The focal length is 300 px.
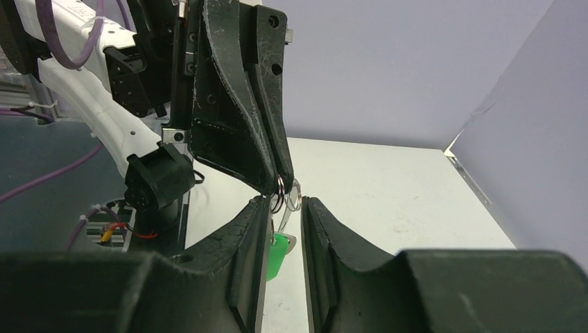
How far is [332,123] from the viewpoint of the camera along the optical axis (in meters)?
0.788

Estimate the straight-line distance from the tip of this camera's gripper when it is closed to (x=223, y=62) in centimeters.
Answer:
8.4

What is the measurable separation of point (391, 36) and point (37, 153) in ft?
2.413

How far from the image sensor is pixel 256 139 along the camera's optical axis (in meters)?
0.152

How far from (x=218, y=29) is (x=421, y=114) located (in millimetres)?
757

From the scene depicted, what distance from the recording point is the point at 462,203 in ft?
2.424

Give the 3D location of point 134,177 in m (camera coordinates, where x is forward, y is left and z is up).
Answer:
(0.397, 0.209, -0.015)

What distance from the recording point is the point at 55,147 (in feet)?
1.864

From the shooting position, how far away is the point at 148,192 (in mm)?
395

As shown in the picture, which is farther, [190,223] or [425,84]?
[425,84]

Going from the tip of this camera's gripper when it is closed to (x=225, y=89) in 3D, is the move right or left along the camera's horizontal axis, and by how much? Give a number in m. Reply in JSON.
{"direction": "left", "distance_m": 0.037}

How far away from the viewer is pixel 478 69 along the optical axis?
0.736 m

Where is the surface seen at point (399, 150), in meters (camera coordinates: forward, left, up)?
(0.848, -0.304, 0.043)

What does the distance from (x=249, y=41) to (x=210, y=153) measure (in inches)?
2.86

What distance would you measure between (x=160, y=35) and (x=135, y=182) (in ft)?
0.733

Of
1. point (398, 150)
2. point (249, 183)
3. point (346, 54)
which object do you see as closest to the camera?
point (249, 183)

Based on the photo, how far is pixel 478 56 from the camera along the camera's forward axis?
71.0 cm

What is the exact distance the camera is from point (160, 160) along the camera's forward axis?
413 mm

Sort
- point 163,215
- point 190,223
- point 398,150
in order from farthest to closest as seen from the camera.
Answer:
point 398,150, point 190,223, point 163,215

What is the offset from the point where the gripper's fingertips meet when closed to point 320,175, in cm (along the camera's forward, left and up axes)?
(53.9, -6.7, -0.4)

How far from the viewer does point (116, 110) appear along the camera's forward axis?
0.414 meters

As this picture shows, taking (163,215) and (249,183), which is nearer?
(249,183)

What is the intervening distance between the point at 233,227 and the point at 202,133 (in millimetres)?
103

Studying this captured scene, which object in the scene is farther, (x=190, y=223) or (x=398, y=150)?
(x=398, y=150)

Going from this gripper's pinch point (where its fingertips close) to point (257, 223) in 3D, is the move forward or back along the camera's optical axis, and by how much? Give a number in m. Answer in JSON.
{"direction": "back", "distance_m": 0.040}

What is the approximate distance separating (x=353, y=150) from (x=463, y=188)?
0.308 meters

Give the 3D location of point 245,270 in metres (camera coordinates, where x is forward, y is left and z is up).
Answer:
(0.080, 0.012, -0.028)
